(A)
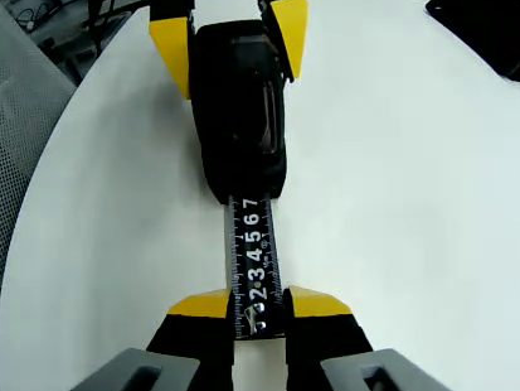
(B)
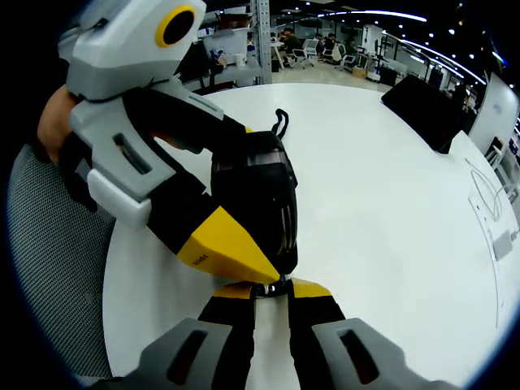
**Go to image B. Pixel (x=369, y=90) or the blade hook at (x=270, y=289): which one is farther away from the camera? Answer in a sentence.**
Between the blade hook at (x=270, y=289) and pixel (x=369, y=90), the one that lies farther from the camera is pixel (x=369, y=90).

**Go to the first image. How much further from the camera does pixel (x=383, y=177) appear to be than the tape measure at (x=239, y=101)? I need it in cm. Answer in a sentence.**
Taking the tape measure at (x=239, y=101) as the reference, pixel (x=383, y=177) is farther away by 5.2 cm.

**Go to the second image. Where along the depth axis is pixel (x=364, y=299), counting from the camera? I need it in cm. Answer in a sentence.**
Pixel (x=364, y=299) has a depth from the camera of 10.7 cm.

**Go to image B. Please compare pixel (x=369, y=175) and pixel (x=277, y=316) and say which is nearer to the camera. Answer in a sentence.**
Comparing pixel (x=369, y=175) with pixel (x=277, y=316), the nearer to the camera is pixel (x=277, y=316).

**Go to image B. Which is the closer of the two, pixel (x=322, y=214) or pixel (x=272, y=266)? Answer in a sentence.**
When pixel (x=322, y=214) and pixel (x=272, y=266) are compared by distance to the camera, the closer is pixel (x=272, y=266).

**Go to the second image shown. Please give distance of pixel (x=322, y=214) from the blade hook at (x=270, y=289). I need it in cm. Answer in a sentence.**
In the real scene, pixel (x=322, y=214) and the blade hook at (x=270, y=289) are separated by 8.5 cm, point to point.

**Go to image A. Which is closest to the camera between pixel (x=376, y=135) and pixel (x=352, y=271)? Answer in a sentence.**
Of the two, pixel (x=376, y=135) and pixel (x=352, y=271), the one nearest the camera is pixel (x=352, y=271).

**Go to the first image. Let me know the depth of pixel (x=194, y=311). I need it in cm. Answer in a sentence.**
Pixel (x=194, y=311) sits 8.5 cm from the camera.

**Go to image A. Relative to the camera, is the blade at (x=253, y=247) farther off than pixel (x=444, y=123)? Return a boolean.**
false

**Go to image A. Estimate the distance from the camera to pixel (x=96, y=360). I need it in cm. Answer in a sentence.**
The distance from the camera to pixel (x=96, y=360) comes out to 10.9 cm.

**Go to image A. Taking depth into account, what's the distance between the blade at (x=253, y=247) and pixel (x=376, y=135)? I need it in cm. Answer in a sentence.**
The blade at (x=253, y=247) and pixel (x=376, y=135) are 12.5 cm apart.

